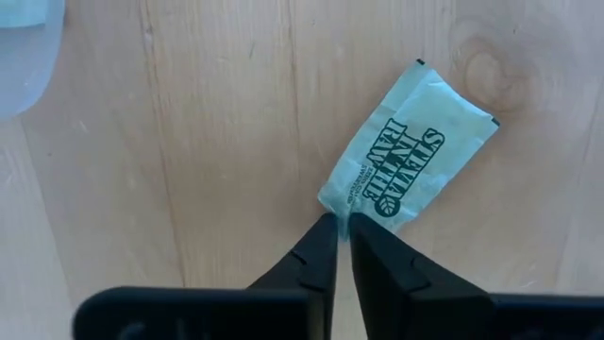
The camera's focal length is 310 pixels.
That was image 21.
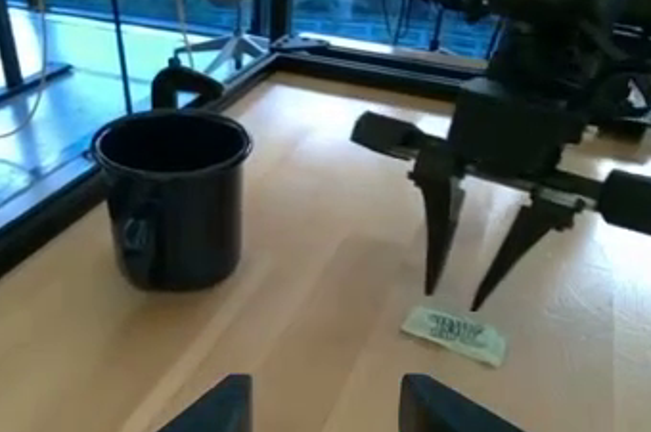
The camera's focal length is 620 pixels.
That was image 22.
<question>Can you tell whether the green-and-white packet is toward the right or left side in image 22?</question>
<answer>right</answer>
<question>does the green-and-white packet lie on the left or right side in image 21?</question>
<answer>right</answer>
